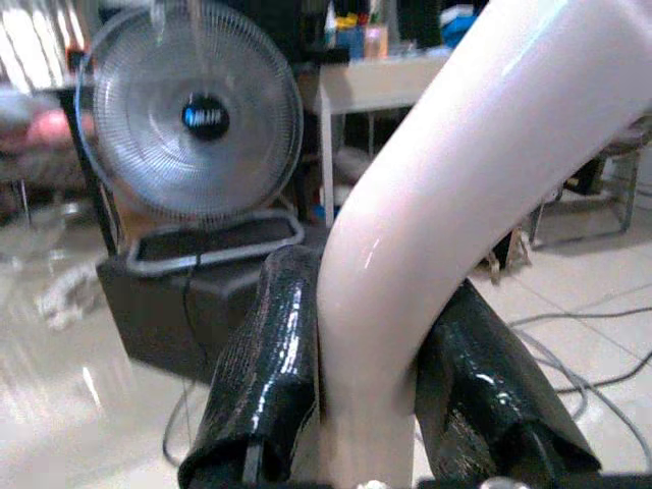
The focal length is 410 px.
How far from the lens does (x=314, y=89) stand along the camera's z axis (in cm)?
114.8

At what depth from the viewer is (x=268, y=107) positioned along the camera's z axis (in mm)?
881

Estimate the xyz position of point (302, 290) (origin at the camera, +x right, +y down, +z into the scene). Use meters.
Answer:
(-0.004, 0.009, 0.073)

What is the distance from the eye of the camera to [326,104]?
1.145m

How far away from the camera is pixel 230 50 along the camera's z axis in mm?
830

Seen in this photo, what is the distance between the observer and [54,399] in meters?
0.957

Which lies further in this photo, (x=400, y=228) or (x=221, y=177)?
(x=221, y=177)

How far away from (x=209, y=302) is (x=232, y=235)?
0.192 meters

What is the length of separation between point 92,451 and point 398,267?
1.010m

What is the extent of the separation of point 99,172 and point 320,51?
603mm

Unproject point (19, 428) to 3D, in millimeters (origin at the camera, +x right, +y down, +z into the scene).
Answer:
(-663, 408, 897)

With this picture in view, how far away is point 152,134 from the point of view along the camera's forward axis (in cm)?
78.9

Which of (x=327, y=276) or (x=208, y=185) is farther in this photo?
(x=208, y=185)

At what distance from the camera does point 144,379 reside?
1.002 metres

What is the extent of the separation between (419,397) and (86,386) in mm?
1139

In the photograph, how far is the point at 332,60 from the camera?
104.1cm

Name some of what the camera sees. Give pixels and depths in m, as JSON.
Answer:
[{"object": "round grey electric fan", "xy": [191, 116], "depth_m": 0.799}]

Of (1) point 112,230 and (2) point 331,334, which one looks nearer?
(2) point 331,334
